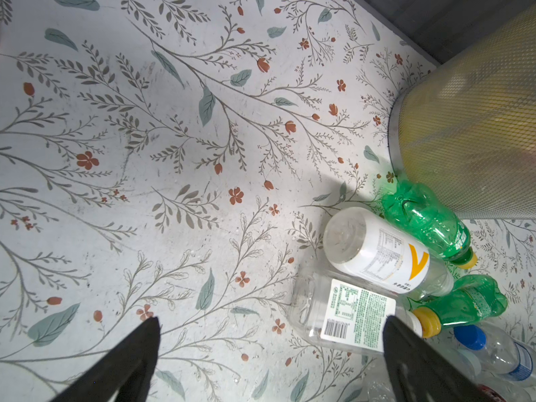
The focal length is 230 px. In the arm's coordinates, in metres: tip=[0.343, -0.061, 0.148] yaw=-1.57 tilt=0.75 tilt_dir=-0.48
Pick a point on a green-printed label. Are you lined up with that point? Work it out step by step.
Green-printed label: at (349, 313)
Where the gripper would land if lowered vertically: (212, 283)
Gap right in the image ~ 0.130 m
Gap up in the image ~ -0.030 m
Image right, in the arm's axes = (cos(yaw), sin(yaw)) = (cos(-1.57), sin(-1.57)) = (0.001, -1.000)
Image up, in the arm's axes = (-sin(yaw), cos(yaw)) = (1.000, 0.001)
Move = gap right * image right + gap up * image up = 0.130 * (0.001, -1.000) + (-0.030) * (1.000, 0.001) = (-0.030, -0.130) m
New position = tip + move = (0.343, -0.061) + (-0.030, -0.130) = (0.313, -0.191) m
Distance to move = sqrt((-0.030)**2 + (-0.130)**2) = 0.133 m
Lined up (within 0.02 m)? 0.133 >= 0.02, so no
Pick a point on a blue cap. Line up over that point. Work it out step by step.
Blue cap: at (470, 337)
Where the gripper would land if lowered vertically: (212, 283)
Gap right in the image ~ 0.343 m
Gap up in the image ~ -0.082 m
Image right, in the arm's axes = (cos(yaw), sin(yaw)) = (cos(-1.57), sin(-1.57)) = (0.001, -1.000)
Image up, in the arm's axes = (-sin(yaw), cos(yaw)) = (1.000, 0.001)
Move = gap right * image right + gap up * image up = 0.343 * (0.001, -1.000) + (-0.082) * (1.000, 0.001) = (-0.082, -0.343) m
New position = tip + move = (0.343, -0.061) + (-0.082, -0.343) = (0.261, -0.404) m
Distance to move = sqrt((-0.082)**2 + (-0.343)**2) = 0.353 m
Lined up before moving (within 0.02 m)? 0.353 >= 0.02, so no
